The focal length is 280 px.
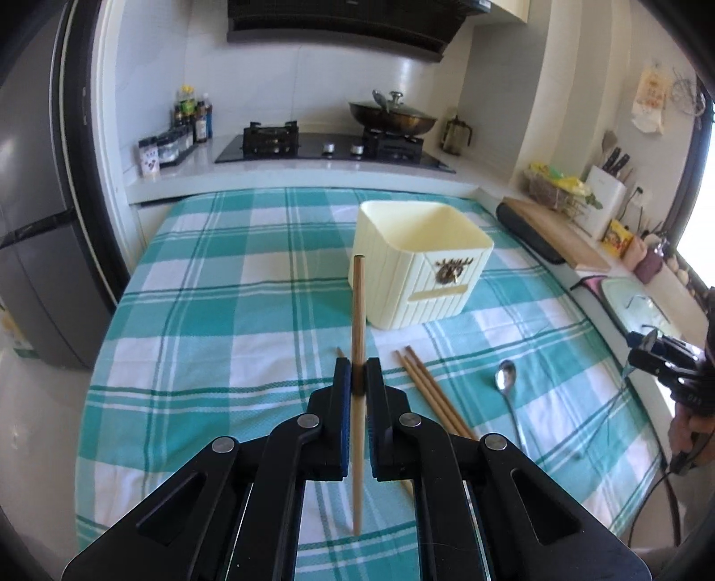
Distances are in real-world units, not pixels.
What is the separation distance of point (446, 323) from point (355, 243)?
175mm

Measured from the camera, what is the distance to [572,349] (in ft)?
1.223

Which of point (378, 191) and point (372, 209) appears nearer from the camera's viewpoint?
point (372, 209)

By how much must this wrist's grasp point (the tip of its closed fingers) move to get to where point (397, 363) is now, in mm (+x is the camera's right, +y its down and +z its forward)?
(52, 47, 194)

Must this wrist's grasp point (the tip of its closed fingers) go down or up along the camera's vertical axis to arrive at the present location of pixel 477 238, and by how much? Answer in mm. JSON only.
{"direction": "up", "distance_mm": 115}

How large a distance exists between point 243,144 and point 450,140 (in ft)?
2.962

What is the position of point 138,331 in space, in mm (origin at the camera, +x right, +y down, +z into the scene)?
(-293, 48, 287)

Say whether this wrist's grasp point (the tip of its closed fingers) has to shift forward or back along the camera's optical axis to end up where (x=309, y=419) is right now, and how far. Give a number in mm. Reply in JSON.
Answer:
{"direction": "back", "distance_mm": 59}

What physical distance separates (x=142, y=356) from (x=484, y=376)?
44.0 centimetres

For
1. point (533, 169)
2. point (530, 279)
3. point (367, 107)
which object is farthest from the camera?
point (533, 169)

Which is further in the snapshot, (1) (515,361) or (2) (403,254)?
(1) (515,361)

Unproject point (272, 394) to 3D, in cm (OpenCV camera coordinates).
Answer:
(-8.7, 10.4, 27.0)

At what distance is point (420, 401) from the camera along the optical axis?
290mm

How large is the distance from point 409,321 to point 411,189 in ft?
1.641

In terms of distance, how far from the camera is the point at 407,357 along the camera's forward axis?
33.2cm

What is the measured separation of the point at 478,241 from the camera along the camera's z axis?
0.354 metres

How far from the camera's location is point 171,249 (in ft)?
1.390

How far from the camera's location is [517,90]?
0.688 meters

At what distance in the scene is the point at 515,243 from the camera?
2.008ft

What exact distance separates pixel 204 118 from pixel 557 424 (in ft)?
4.338

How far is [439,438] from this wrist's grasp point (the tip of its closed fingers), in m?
0.071

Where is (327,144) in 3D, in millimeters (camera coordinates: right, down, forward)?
(-81, -446, 725)

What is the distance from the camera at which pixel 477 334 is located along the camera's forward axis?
37.7cm

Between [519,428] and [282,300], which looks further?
[282,300]

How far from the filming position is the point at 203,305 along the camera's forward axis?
0.344 m

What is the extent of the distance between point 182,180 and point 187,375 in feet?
1.749

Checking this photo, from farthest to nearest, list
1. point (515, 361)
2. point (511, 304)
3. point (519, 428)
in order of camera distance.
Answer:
point (511, 304), point (515, 361), point (519, 428)
